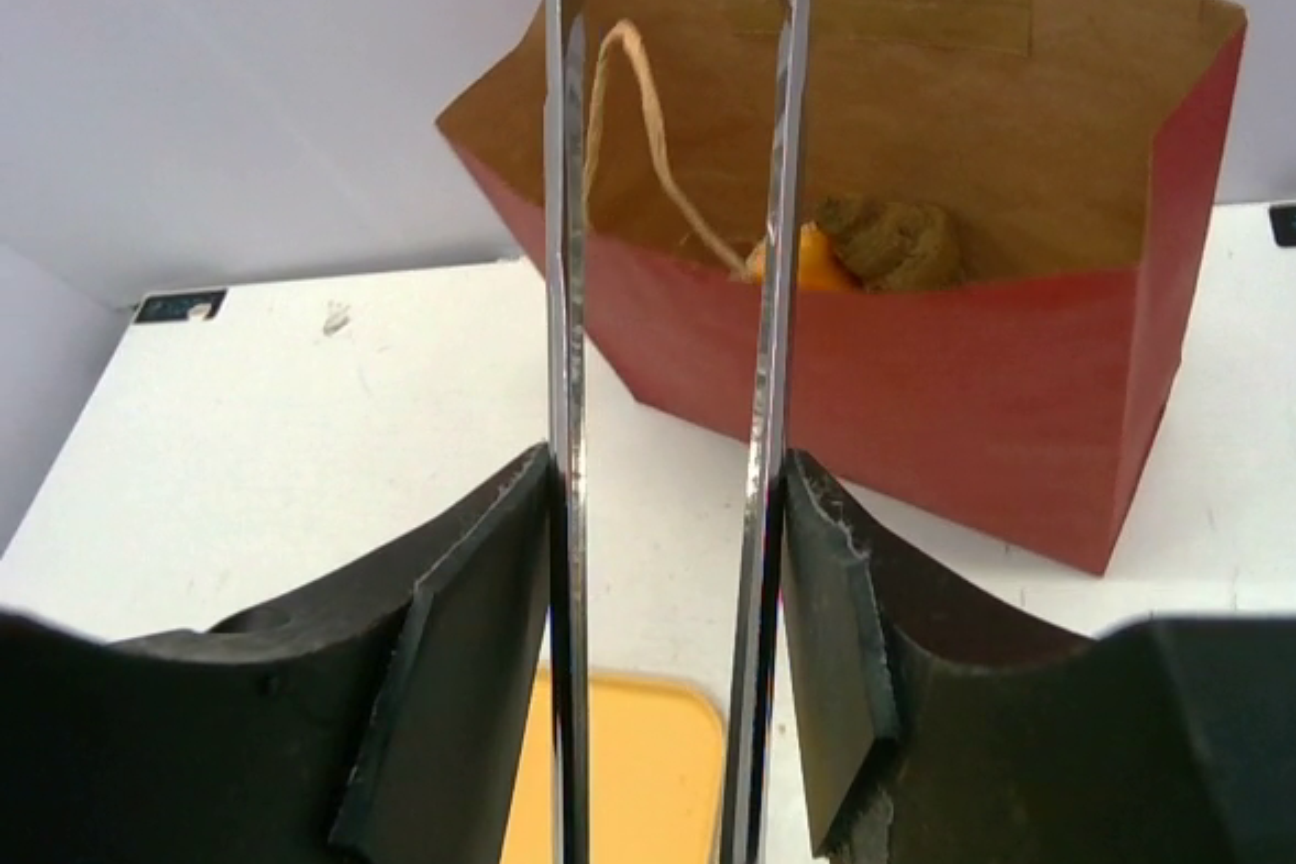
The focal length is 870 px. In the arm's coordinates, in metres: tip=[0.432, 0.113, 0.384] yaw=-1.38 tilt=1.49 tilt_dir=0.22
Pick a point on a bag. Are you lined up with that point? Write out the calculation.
Bag: pixel (1024, 95)
Going straight down, the gripper lands at: (917, 793)
Gap right in the picture ≈ 0.107 m
Gap up in the picture ≈ 0.256 m
Picture right, in the arm's axes = (cos(yaw), sin(yaw)) = (cos(-1.38), sin(-1.38)) = (0.190, -0.982)
Picture up, in the arm's axes = (-sin(yaw), cos(yaw)) = (0.982, 0.190)
Move = gap right · picture right + gap up · picture up = 0.107 · (0.190, -0.982) + 0.256 · (0.982, 0.190) = (0.272, -0.056) m
New position = tip + move = (0.432, 0.113) + (0.272, -0.056) = (0.704, 0.057) m
Distance to move = √(0.272² + (-0.056)²) = 0.278 m
Lined up (within 0.02 m)? 0.278 ≥ 0.02, so no
